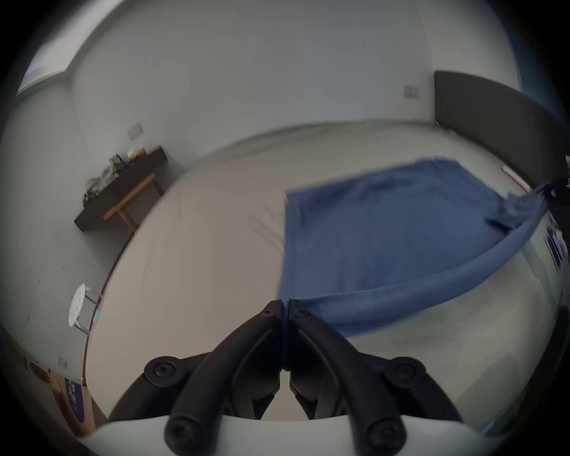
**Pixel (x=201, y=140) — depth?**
around 41.1 inches

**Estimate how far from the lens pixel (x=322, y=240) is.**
around 11.8 inches

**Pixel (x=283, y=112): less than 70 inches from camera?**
yes

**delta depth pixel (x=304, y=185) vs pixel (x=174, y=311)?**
around 8.1 inches

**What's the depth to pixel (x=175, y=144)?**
around 40.4 inches

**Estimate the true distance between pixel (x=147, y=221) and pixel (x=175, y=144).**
around 31.5 inches

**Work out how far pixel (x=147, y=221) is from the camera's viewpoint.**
around 23.1 inches

